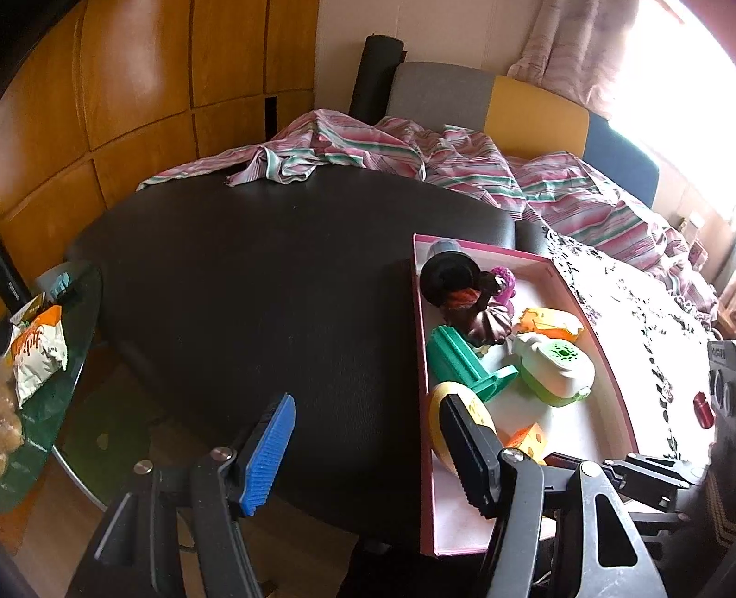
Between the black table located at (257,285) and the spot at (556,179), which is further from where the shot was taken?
The spot at (556,179).
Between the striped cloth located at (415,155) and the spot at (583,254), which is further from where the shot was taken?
The striped cloth located at (415,155).
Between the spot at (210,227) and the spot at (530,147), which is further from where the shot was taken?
The spot at (530,147).
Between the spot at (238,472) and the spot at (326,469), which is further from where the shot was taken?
The spot at (326,469).
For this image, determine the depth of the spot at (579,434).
Approx. 17.6 cm.
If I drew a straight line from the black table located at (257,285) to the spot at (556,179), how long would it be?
Approx. 83.2 cm.
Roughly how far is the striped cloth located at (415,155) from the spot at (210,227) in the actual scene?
Approx. 47.4 cm.
